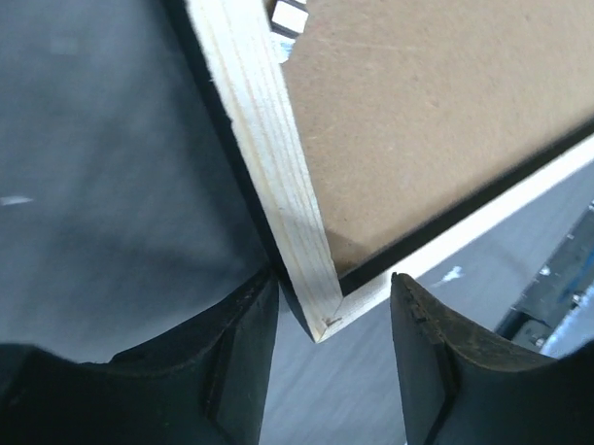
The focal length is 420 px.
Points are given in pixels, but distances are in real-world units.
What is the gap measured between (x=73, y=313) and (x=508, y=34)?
172 mm

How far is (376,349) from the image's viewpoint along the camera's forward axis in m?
0.215

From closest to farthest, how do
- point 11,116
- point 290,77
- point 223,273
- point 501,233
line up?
point 11,116 < point 290,77 < point 223,273 < point 501,233

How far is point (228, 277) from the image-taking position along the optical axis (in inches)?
5.64

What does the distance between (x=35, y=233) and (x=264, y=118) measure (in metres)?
0.062

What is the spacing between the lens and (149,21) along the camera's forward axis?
96 mm

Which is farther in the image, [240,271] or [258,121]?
[240,271]

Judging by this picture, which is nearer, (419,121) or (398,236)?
(419,121)

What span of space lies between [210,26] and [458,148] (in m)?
0.111

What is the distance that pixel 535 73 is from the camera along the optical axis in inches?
6.57

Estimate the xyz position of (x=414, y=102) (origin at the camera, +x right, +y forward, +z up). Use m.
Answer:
(0.041, 0.143, 0.042)

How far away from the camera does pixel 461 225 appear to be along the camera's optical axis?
0.589 feet

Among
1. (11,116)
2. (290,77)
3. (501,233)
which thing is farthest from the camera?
(501,233)

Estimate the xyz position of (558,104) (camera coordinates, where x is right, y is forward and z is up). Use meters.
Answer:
(0.123, 0.186, 0.056)

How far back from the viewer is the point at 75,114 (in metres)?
0.099

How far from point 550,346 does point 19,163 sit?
16.07 inches

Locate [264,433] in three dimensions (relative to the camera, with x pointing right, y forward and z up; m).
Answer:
(-0.015, 0.202, -0.102)

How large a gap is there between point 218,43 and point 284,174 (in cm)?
3.9

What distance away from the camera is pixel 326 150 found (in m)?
0.135

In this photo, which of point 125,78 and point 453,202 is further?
point 453,202

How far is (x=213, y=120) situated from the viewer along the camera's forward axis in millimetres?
113

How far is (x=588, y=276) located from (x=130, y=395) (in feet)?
1.221

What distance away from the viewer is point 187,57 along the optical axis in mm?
103
